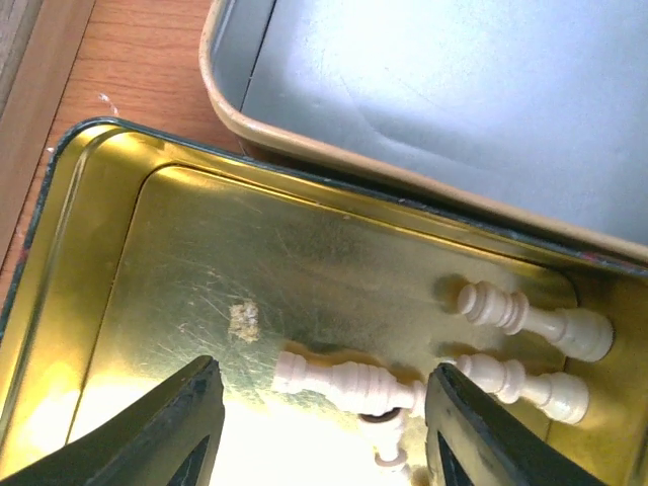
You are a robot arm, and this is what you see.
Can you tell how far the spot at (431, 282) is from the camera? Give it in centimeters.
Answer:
14.7 centimeters
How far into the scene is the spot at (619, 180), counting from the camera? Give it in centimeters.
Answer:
15.3 centimeters
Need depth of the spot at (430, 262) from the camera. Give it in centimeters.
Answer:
14.8 centimeters
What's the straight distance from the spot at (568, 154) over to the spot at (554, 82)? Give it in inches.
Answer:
1.1 inches
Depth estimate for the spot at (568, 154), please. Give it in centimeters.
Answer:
15.3 centimeters
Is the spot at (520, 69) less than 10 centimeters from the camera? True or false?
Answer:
false
